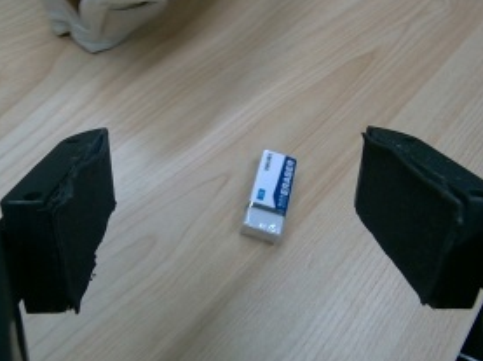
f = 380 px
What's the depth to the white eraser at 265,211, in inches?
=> 6.8
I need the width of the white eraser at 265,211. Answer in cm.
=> 1.7
